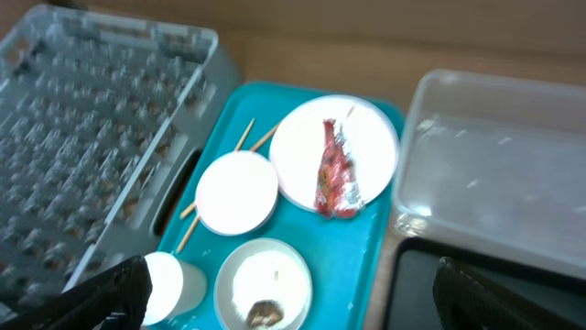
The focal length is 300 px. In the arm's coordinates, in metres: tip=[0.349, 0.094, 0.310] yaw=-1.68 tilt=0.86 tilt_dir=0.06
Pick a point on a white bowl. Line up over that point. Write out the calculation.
White bowl: at (236, 192)
Spot straight below the gripper: (338, 289)
Error right in the picture ≈ -0.135 m
Error up in the picture ≈ 0.128 m
Picture right, in the arm's axes = (cos(yaw), sin(yaw)) = (cos(-1.68), sin(-1.68)) = (-0.109, -0.994)
Picture up, in the arm's axes = (-sin(yaw), cos(yaw)) = (0.994, -0.109)
Move = error right × picture right + error up × picture up = -0.135 × (-0.109, -0.994) + 0.128 × (0.994, -0.109) = (0.142, 0.120) m
Target = tip + move = (0.349, 0.094) + (0.142, 0.120) = (0.491, 0.214) m
Distance to move = √(0.142² + 0.120²) = 0.186 m
Lined up already (within 0.02 m)? 0.186 ≥ 0.02, so no
